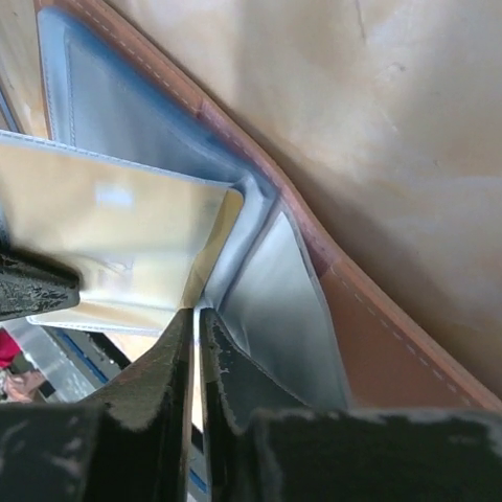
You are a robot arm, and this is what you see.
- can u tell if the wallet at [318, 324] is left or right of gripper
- Right, that's it.
